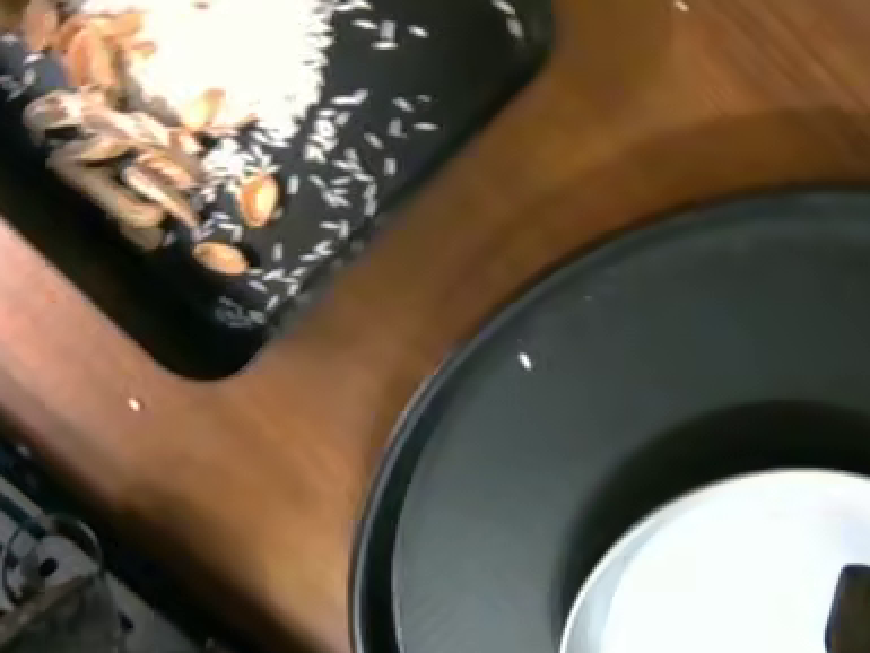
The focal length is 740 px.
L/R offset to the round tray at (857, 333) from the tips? Right 15.1 centimeters
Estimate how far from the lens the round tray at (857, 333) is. 29.4 centimeters
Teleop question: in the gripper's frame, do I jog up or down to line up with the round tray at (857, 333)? Down
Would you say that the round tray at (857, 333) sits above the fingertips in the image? Yes
